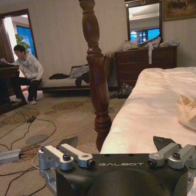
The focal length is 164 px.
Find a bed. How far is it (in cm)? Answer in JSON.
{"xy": [160, 104], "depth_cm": 61.1}
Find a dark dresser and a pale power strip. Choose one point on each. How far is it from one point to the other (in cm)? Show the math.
Dark dresser: at (146, 64), depth ≈ 322.1 cm
Pale power strip: at (4, 156), depth ≈ 145.9 cm
Difference across the image ≈ 209.0 cm
Depth difference = 322.1 - 145.9 = 176.2 cm
Straight-line distance = sqrt(difference across the image^2 + depth difference^2) = sqrt(209.0^2 + 176.2^2) = 273.4 cm
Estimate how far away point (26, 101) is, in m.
3.49
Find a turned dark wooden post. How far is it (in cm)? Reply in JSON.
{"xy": [97, 79], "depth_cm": 83.3}
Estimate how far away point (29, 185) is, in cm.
114.1
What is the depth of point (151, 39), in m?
3.19
